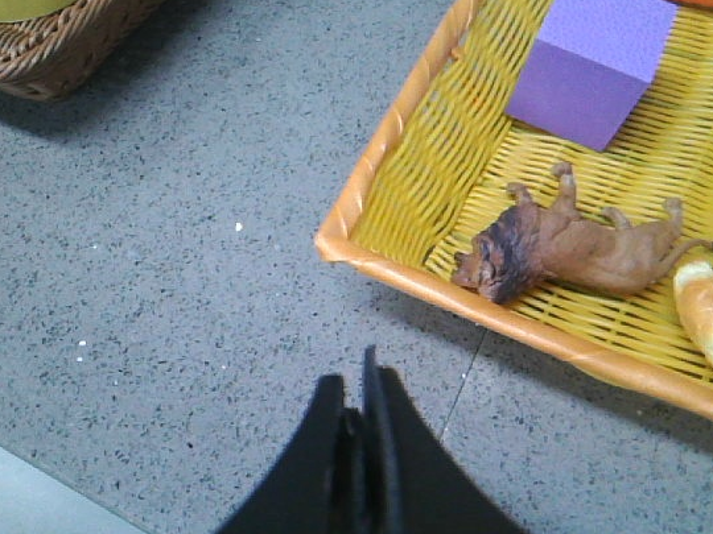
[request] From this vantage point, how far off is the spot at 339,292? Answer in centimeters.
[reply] 33.8 cm.
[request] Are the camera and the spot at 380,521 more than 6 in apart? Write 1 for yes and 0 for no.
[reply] 0
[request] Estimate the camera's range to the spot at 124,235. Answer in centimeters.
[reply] 36.4 cm.
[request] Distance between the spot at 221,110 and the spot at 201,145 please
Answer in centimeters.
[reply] 3.1 cm.
